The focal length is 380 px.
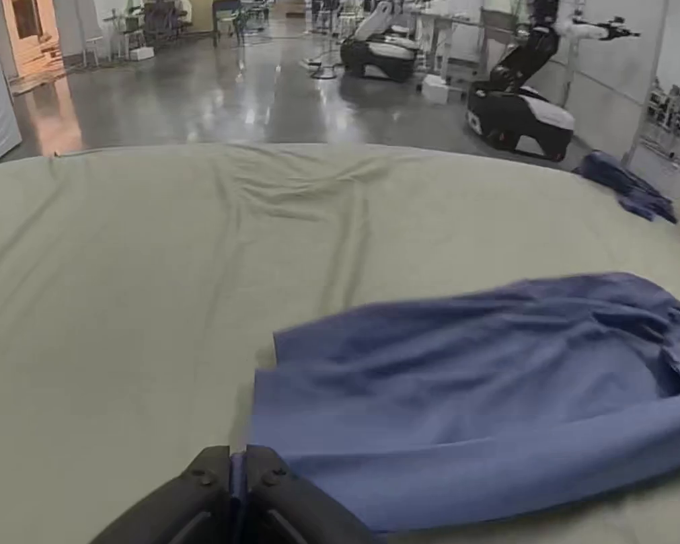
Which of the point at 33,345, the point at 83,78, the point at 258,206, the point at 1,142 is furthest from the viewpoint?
the point at 83,78

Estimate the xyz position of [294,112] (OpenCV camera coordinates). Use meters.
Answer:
(-0.278, -1.145, 2.595)

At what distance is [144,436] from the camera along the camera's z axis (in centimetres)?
24.3

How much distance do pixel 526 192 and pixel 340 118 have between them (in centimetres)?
206.8

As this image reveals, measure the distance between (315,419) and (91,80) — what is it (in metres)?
5.438

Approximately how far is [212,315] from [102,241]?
0.216m

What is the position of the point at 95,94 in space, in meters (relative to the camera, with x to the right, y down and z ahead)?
(-2.476, -1.979, 3.211)

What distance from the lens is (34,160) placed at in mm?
639

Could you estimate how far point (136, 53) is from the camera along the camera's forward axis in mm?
4525

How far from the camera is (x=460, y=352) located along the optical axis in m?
0.314

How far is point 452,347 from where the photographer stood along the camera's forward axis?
31.4cm

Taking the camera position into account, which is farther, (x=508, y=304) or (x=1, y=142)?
(x=1, y=142)

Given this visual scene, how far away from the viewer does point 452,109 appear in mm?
2963

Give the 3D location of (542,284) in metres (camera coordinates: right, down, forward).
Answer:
(0.245, 0.012, 0.427)

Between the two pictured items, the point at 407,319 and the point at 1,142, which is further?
the point at 1,142

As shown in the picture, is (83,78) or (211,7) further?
(211,7)

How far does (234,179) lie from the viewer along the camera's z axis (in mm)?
585

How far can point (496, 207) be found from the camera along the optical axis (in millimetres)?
610

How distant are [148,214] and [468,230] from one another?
1.490 ft

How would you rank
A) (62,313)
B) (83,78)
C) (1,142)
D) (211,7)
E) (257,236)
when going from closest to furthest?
1. (62,313)
2. (257,236)
3. (1,142)
4. (83,78)
5. (211,7)

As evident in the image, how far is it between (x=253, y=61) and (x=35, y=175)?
4.387 meters

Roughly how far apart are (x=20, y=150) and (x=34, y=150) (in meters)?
0.124

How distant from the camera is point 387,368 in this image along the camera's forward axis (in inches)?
11.36
